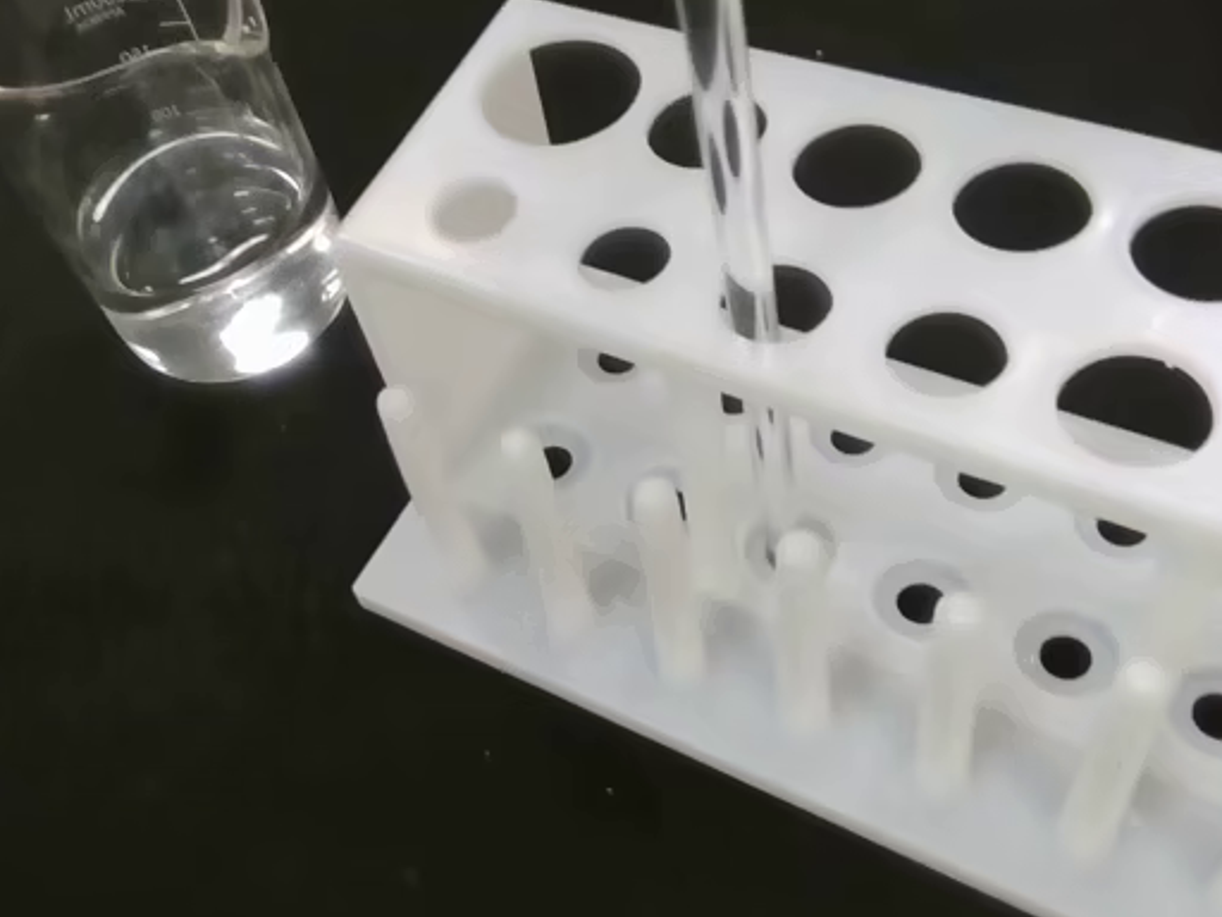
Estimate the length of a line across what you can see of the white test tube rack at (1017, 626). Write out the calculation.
Real size: about 13.3 cm
Edge pixels: (766, 788), (923, 89)
Size in the image = sqrt((923 - 766)^2 + (788 - 89)^2) = 716 px
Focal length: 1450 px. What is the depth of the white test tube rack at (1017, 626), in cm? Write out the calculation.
Depth = focal length * real size / size in the image = 1450 * 13.3 / 716 = 26.9 cm
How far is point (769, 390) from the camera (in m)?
0.231
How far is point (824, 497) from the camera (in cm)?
31.2
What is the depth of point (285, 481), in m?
0.350
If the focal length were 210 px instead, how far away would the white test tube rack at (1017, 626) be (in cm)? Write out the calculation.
Depth = focal length * real size / size in the image = 210 * 13.3 / 716 = 3.9 cm
